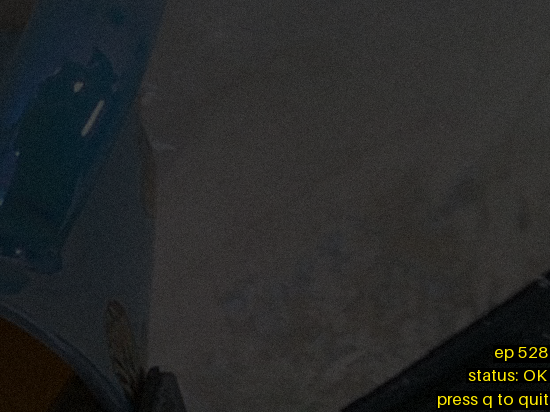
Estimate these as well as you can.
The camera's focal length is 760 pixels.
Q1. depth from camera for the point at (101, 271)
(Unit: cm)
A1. 13.0 cm

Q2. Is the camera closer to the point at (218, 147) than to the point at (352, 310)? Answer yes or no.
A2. yes

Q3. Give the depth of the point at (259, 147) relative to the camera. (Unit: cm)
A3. 24.3 cm

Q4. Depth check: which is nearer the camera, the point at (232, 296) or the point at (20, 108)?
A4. the point at (20, 108)

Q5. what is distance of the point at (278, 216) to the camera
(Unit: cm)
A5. 25.9 cm

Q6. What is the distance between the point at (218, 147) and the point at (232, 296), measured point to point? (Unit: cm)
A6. 6.0 cm

